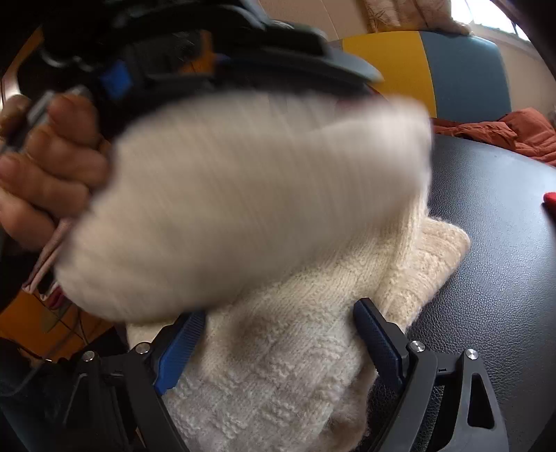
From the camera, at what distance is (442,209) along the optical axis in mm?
156

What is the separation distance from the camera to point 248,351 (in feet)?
0.330

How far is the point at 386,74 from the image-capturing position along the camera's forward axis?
59.6 cm

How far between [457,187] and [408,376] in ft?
0.706

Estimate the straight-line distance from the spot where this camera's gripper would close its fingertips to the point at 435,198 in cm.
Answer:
18.0

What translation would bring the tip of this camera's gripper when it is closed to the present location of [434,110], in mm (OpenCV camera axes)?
(625, -562, 430)

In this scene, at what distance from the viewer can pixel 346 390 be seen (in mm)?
84

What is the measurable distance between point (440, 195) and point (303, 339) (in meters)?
0.194

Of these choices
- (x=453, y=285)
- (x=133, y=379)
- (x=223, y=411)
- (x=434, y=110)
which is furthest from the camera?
(x=434, y=110)

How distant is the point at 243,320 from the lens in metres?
0.109

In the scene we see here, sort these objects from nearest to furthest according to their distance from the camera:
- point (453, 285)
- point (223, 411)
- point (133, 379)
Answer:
point (133, 379)
point (223, 411)
point (453, 285)

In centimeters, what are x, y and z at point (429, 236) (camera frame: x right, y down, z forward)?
(10.9, -0.3, 12.6)

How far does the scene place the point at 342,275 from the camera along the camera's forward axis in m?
0.115

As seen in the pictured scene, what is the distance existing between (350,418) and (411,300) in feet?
0.239

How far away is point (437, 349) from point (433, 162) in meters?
0.246

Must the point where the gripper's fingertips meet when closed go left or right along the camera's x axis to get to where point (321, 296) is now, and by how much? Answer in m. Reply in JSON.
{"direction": "right", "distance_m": 0.022}

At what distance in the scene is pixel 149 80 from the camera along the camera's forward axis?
0.081 m

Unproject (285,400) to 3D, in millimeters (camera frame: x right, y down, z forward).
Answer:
(4, 78, 84)

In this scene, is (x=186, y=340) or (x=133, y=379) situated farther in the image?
(x=186, y=340)

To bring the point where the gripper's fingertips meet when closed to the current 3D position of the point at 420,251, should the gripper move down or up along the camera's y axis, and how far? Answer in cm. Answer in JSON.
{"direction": "up", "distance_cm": 2.9}

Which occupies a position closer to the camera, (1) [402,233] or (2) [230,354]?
(2) [230,354]

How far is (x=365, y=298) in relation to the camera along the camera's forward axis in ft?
0.338

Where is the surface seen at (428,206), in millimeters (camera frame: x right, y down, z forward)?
(143, -34, 166)

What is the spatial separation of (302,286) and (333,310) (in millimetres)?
21

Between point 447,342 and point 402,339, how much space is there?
0.045 m

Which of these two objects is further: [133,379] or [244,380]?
[244,380]

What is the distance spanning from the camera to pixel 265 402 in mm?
85
